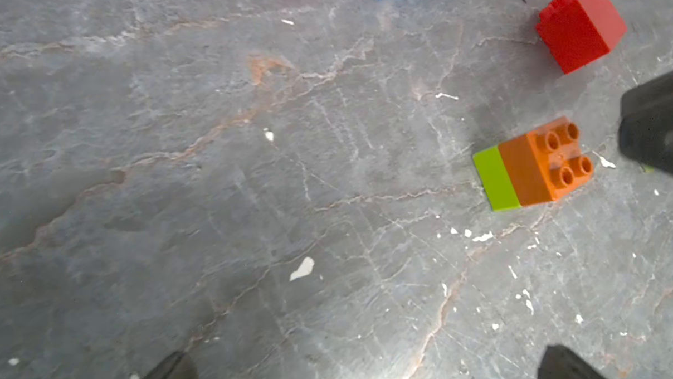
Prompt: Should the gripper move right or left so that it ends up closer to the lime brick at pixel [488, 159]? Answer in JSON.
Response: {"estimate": "right"}

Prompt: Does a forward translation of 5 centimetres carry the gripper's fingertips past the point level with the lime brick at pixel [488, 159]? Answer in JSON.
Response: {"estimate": false}

